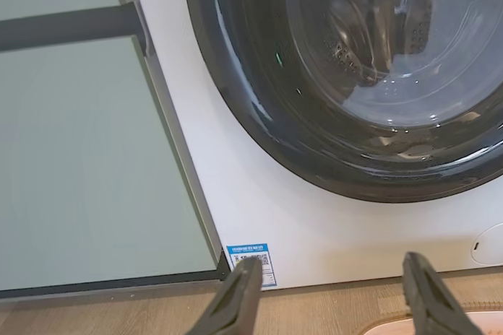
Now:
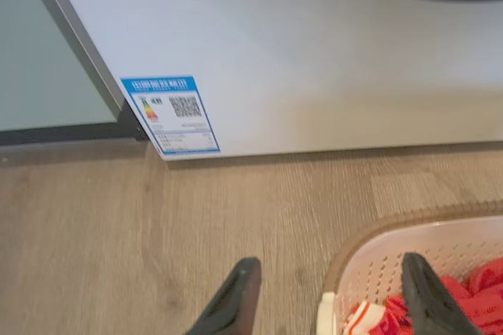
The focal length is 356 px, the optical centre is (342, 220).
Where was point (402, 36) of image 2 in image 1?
[384, 215]
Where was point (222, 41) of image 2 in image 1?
[286, 224]
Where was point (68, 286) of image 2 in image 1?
out of view
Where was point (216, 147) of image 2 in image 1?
[274, 283]
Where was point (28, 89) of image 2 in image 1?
[172, 252]
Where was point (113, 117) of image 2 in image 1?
[215, 266]
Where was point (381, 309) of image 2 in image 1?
out of view
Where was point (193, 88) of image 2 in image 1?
[266, 249]
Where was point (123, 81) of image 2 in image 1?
[227, 247]
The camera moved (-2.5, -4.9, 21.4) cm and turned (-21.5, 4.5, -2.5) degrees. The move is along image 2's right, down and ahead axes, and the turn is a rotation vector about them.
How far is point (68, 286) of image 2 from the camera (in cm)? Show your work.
Same point in image 1: out of view, so can't triangulate
Depth by eye ~ 37.6 cm
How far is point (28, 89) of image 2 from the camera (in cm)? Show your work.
Same point in image 1: (172, 252)
Lens distortion: too large to triangulate
Depth by eye ~ 32.4 cm
